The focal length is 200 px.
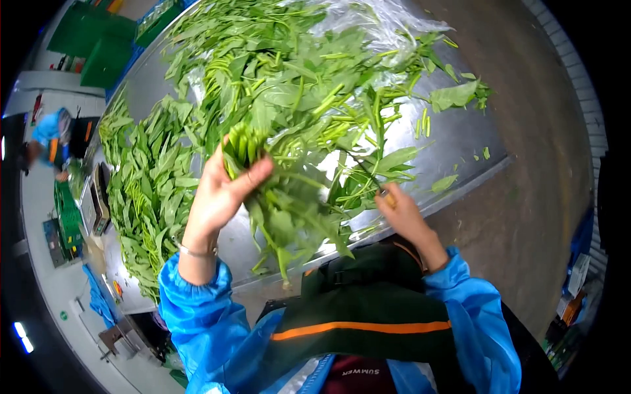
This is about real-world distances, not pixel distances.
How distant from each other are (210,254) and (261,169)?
0.433ft

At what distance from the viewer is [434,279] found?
0.284m

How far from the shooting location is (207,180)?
0.194 meters

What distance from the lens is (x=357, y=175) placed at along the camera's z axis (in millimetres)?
465

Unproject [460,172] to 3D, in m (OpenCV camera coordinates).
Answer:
(0.407, -0.080, 0.407)

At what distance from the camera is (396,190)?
339 millimetres

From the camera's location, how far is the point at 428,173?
435 millimetres

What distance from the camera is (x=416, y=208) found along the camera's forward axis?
324 millimetres

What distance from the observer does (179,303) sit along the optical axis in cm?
21.6

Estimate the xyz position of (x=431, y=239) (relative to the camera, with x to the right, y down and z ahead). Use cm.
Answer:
(22.0, 6.3, 29.7)

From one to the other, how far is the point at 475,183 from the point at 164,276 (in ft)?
2.338

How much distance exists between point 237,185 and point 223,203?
0.023 metres

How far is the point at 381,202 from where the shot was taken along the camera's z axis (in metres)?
0.357

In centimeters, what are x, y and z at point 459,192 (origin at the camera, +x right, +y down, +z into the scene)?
(40.1, -2.8, 40.7)

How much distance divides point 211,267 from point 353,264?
270 millimetres

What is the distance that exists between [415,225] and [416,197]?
184mm

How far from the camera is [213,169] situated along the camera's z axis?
0.194 metres
